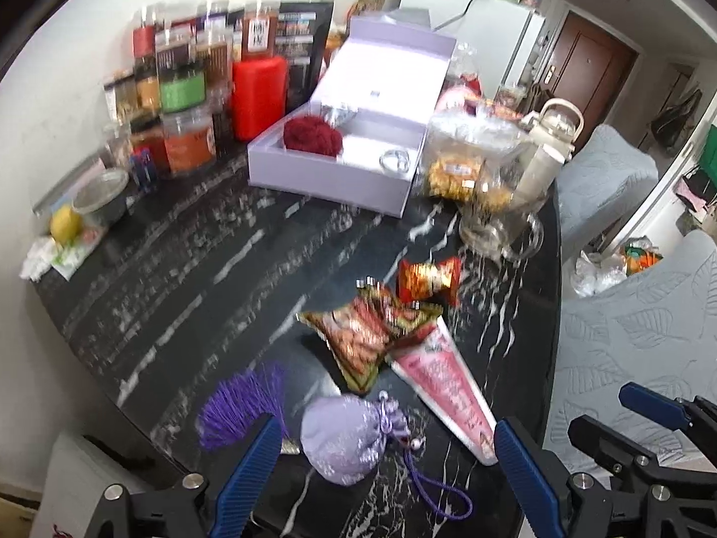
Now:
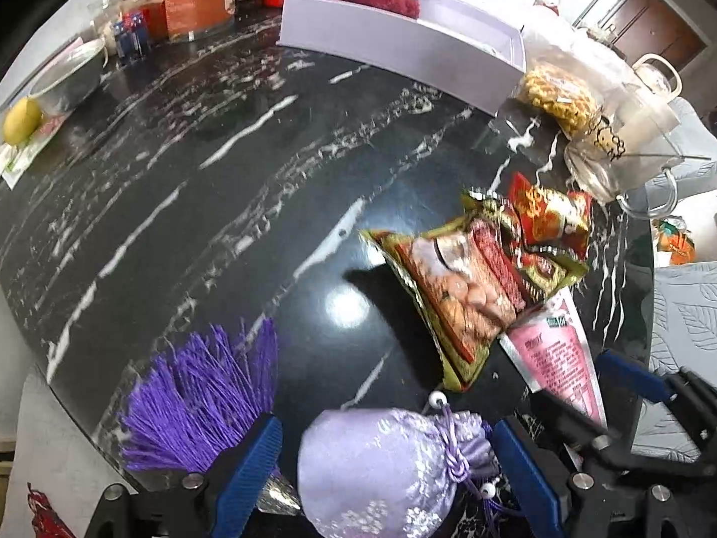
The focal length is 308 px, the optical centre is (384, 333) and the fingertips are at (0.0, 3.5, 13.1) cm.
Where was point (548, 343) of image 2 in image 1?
[425, 362]
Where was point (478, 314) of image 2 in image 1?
[361, 347]
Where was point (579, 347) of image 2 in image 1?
[455, 362]
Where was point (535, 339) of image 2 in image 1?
[415, 361]
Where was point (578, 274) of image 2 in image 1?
[438, 316]
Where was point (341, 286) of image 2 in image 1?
[295, 344]
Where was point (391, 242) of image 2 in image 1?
[314, 317]
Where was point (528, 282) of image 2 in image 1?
[394, 326]
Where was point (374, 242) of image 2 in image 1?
[306, 319]
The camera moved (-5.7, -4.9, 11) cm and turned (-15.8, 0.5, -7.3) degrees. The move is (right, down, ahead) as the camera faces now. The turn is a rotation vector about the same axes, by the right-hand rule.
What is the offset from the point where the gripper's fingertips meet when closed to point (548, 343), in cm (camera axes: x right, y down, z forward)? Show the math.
In image 1: (425, 362)
Lens distortion: too large to triangulate
Depth ≈ 15.5 cm
Right of the camera ≈ 9.2 cm
Down from the camera ≈ 0.6 cm
From the fingertips = (right, down, depth) - fingertips = (9.2, 0.6, 15.5) - (0.0, 3.5, 13.1) = (9.2, -2.9, 2.4) cm
Between the fingers? no
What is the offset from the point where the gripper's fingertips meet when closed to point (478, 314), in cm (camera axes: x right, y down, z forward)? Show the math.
In image 1: (361, 347)
Lens distortion: small
Corrected for the turn = (361, 347) rotated by (15.8, -0.5, 7.3) degrees = (362, 258)
Disparity in x = 362 - 478 = -116 px
Pixels from centre = 362 - 384 = -22 px
Depth = (focal length × move right - pixels from centre × move ahead) / disparity = (308 × (-5.7) - (-22) × 11) / (-116) = (-1755.6 - (-242)) / (-116) = -1513.6 / (-116) = 13.0 cm
Right of the camera = (x - centre x) × depth / focal length = (478 - 384) × 13.0 / 308 = 4.0 cm
Down from the camera = (y - centre y) × depth / focal length = (314 - 333) × 13.0 / 308 = -0.8 cm
From the fingertips = (right, down, depth) - fingertips = (4.0, -0.8, 13.0) - (0.0, 3.5, 13.1) = (4.0, -4.3, -0.1) cm
Between the fingers? no
